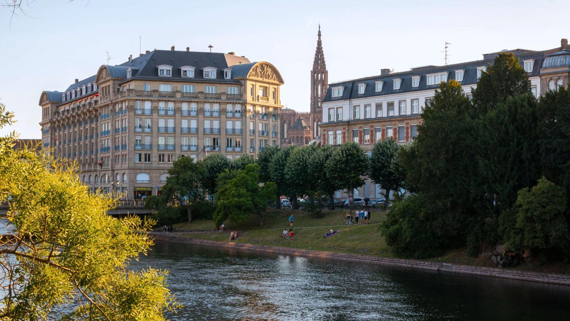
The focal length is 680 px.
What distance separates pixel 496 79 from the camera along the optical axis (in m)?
71.2

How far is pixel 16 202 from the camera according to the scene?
855 inches

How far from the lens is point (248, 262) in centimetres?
7619

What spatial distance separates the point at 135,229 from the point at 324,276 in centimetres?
3962

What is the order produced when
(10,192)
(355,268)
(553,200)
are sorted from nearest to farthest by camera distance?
(10,192) < (553,200) < (355,268)

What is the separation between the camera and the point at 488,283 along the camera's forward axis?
58.9 metres

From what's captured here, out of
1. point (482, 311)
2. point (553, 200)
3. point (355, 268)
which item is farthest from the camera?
point (355, 268)

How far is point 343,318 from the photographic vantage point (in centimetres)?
4506

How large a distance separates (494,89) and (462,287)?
81.3 feet

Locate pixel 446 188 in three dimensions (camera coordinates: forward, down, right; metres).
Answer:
(69.00, 2.78, 16.34)

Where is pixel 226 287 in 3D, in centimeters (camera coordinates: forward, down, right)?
(5738, 1070, -491)

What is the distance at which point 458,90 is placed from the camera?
75.3 m

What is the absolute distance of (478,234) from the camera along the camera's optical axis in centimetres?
6650

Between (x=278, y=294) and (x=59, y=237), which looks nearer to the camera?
(x=59, y=237)

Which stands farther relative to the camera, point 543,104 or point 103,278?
point 543,104

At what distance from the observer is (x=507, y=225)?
2415 inches

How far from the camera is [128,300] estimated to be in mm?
23359

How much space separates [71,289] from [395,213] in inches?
2140

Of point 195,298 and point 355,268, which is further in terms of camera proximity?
point 355,268

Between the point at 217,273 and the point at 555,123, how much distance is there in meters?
34.3

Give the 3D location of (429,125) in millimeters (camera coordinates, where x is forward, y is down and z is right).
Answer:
(70812, -3593, 14967)

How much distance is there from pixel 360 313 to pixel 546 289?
18.5 metres

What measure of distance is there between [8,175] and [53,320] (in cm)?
2425
